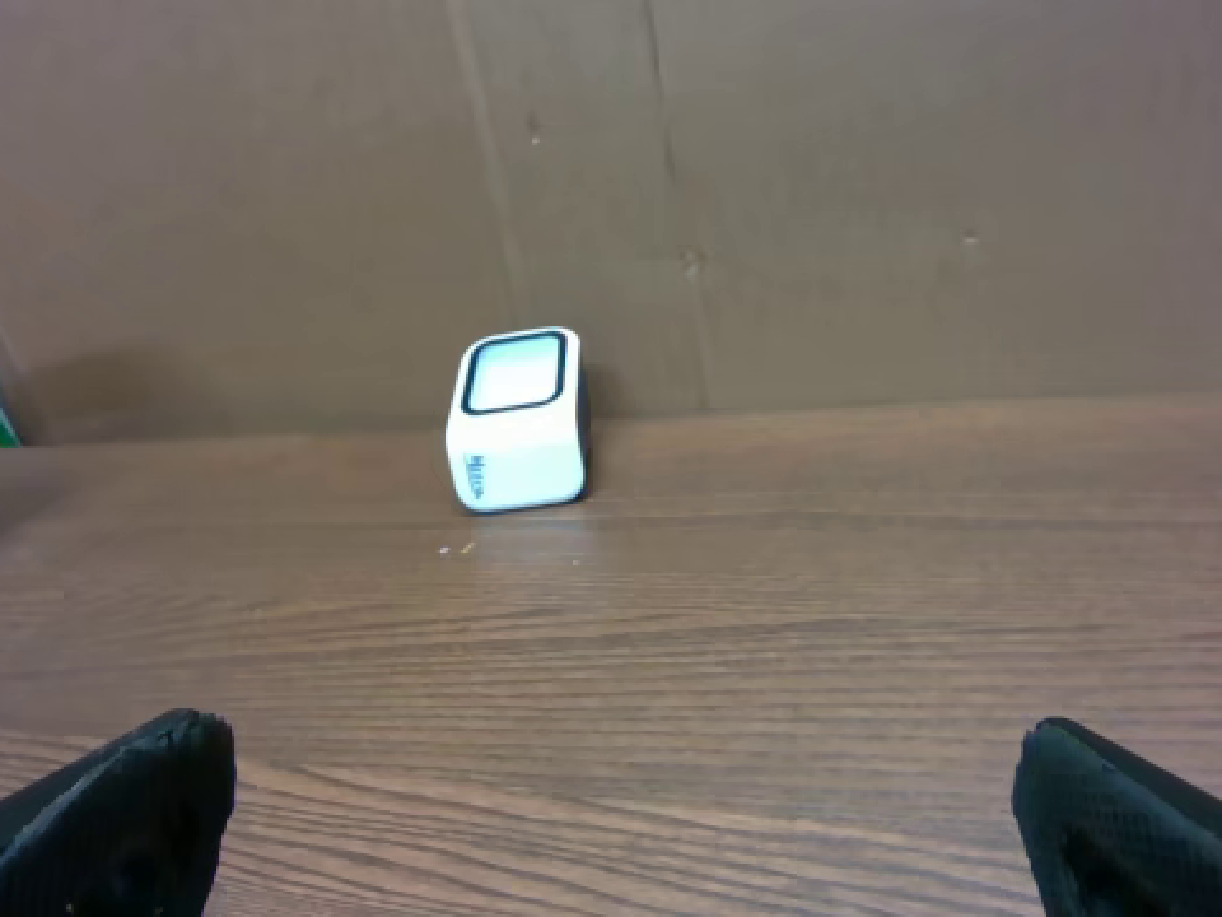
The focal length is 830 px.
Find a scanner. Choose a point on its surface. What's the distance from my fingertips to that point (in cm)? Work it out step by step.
Where the fingertips would meet: at (625, 758), depth: about 9.5 cm
Scanner: at (518, 419), depth: about 54.4 cm
Ahead = object depth - fingertip depth = 54.4 - 9.5 = 44.9 cm
Right of the fingertips: about -7.1 cm
Down from the fingertips: about -5.8 cm
Straight-line distance = sqrt(ahead^2 + right^2 + down^2) = sqrt(44.9^2 + (-7.1)^2 + (-5.8)^2) = 45.8 cm
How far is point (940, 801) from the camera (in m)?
0.297
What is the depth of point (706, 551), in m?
0.472
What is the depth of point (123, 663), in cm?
47.3
